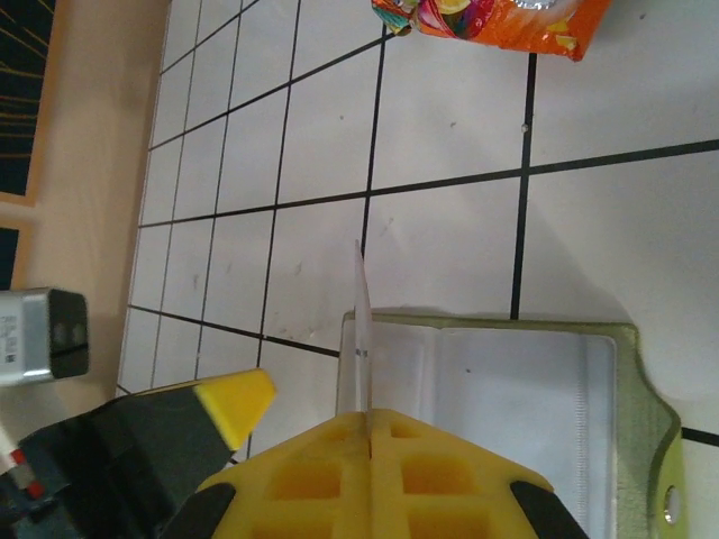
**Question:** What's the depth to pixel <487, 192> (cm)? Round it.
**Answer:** Looks like 21 centimeters.

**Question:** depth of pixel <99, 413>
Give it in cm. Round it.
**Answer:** Its depth is about 20 centimeters.

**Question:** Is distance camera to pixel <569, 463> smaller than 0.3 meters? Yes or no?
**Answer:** yes

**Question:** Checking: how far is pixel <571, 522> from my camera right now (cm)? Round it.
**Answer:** I'd estimate 5 centimeters.

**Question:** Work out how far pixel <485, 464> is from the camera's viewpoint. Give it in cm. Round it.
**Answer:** Pixel <485, 464> sits about 7 centimeters away.

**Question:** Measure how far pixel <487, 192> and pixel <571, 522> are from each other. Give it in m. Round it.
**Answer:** It comes to 0.18 meters.

